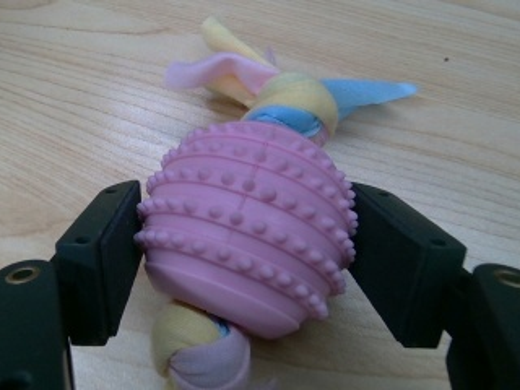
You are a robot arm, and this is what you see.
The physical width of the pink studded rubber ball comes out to 4.9 centimetres.
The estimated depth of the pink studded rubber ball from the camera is 6.7 centimetres.
